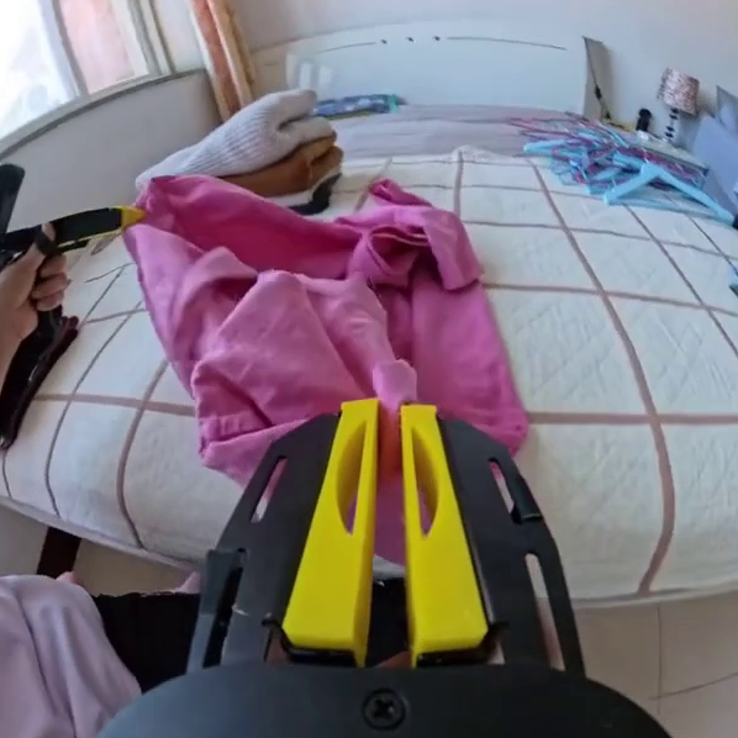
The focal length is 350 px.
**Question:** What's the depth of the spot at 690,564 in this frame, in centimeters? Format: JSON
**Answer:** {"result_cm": 19.2}

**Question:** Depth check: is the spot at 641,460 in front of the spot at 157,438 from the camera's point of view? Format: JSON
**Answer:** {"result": true}

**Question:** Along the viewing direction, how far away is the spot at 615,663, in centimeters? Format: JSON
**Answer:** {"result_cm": 45.0}

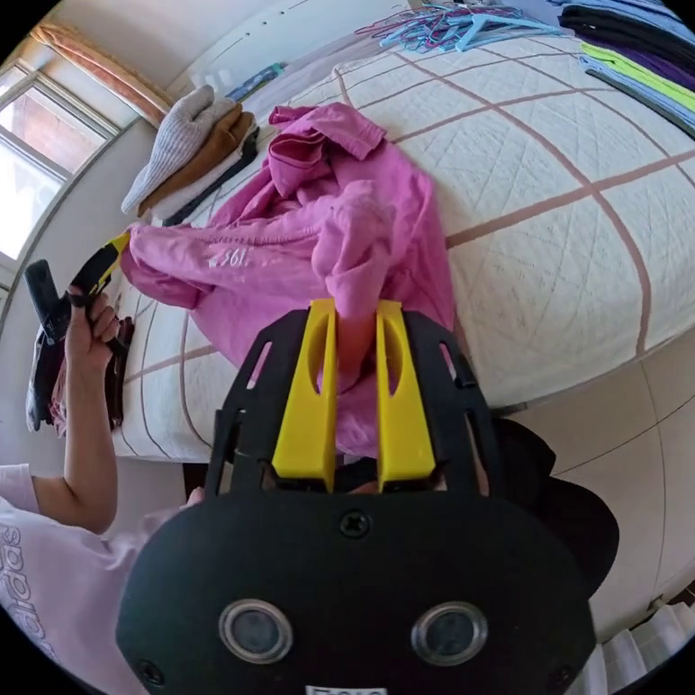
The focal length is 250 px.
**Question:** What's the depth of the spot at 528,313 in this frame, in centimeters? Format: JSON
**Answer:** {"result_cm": 15.8}

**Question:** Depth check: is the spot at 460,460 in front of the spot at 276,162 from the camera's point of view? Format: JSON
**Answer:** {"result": true}

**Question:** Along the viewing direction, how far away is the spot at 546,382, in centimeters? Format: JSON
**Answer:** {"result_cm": 17.9}

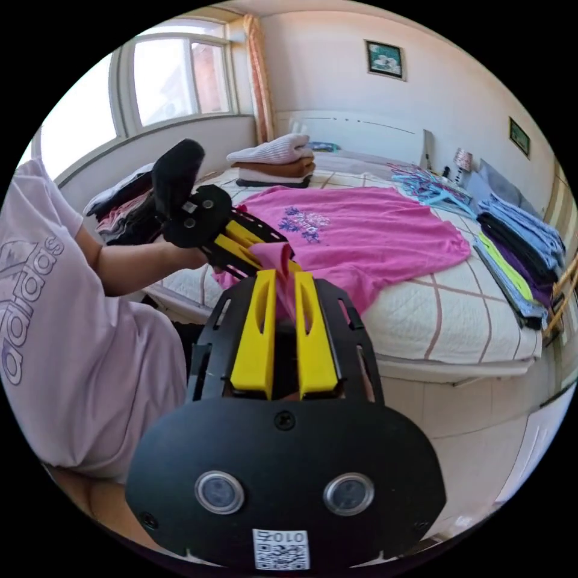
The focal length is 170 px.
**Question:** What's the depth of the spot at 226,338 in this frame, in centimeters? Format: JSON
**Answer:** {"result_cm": 7.5}

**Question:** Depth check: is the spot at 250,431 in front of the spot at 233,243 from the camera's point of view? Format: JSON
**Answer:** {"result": true}

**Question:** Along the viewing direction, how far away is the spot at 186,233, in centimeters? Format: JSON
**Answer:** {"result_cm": 14.0}

